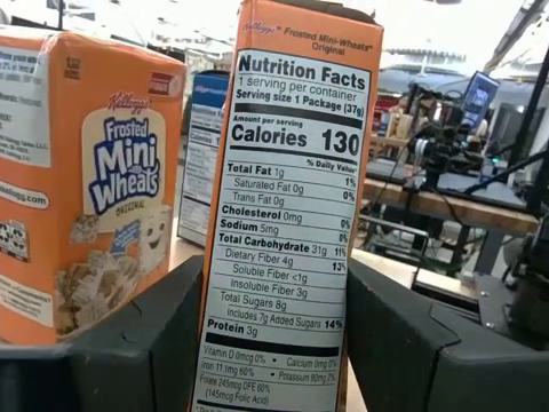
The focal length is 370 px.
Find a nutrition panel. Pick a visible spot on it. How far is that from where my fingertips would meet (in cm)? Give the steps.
Where the fingertips would meet: at (274, 274), depth ≈ 11.0 cm
Nutrition panel: at (215, 332), depth ≈ 9.0 cm
Ahead = object depth - fingertip depth = 9.0 - 11.0 = -2.0 cm
Right of the fingertips ≈ -1.6 cm
Down from the fingertips ≈ 1.1 cm
Straight-line distance = sqrt(ahead^2 + right^2 + down^2) = sqrt((-2.0)^2 + (-1.6)^2 + 1.1^2) = 2.8 cm
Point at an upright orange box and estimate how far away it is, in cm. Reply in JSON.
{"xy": [84, 182], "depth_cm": 12.8}
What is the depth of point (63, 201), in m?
0.122
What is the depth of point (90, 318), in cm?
14.7
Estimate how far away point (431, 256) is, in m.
2.623
